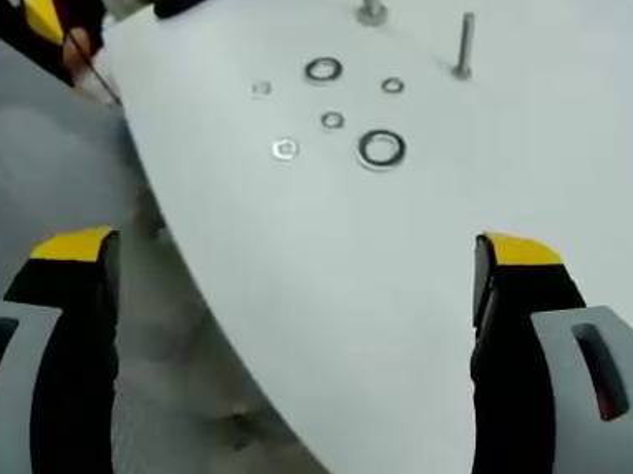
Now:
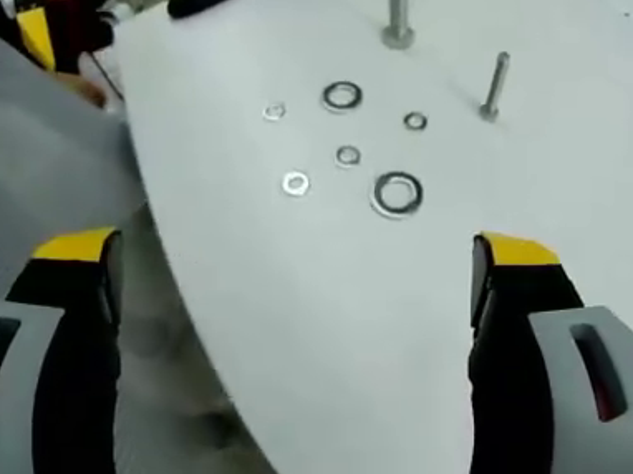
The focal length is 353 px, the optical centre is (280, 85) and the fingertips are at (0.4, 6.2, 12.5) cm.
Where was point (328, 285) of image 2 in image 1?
[323, 238]
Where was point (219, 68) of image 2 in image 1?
[206, 58]
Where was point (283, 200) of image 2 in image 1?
[273, 165]
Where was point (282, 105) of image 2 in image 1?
[268, 83]
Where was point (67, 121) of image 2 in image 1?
[65, 118]
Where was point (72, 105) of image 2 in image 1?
[70, 101]
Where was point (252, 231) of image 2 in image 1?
[247, 195]
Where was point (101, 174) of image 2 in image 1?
[101, 169]
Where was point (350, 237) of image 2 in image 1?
[339, 192]
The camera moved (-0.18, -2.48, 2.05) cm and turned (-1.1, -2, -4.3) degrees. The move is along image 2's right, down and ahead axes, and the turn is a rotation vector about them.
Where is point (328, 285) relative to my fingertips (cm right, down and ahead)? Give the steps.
Match in image 1: (323, 238)
Lens distortion: too large to triangulate
Depth by eye ≈ 17.9 cm
Right of the camera ≈ 2.8 cm
Down from the camera ≈ 11.6 cm
Offset = (right, down, depth) - fingertips = (2.8, 11.6, 17.9) - (0.4, 6.2, 12.5) = (2.4, 5.4, 5.4) cm
Between the fingers? no
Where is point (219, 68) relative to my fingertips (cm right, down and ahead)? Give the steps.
Match in image 1: (206, 58)
Lens distortion: small
Without the rotation = (206, 58) rotated by (1.1, 2, 4.3) degrees = (221, 46)
Parallax in y = 46 - 68 = -22 px
Pixels from centre = 46 - 85 = -39 px
Depth = (focal length × move down - pixels from centre × move ahead) / parallax = (353 × (-2.48) - (-39) × 2.05) / (-22) = (-875.44 - (-79.95)) / (-22) = -795.49 / (-22) = 36.2 cm
Right of the camera = (x - centre x) × depth / focal length = (219 - 280) × 36.2 / 353 = -6.3 cm
Down from the camera = (y - centre y) × depth / focal length = (68 - 85) × 36.2 / 353 = -1.7 cm
Offset = (right, down, depth) - fingertips = (-6.3, -1.7, 36.2) - (0.4, 6.2, 12.5) = (-6.7, -7.9, 23.7) cm
Between the fingers? no
